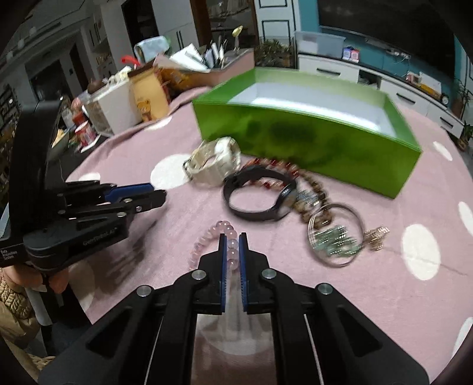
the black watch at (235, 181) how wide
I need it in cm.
About 7.1 centimeters across.
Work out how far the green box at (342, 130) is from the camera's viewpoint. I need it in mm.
142 millimeters or so.
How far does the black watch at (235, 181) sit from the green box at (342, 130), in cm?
~12.0 centimeters
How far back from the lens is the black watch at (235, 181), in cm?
Close to 19.0 centimeters.
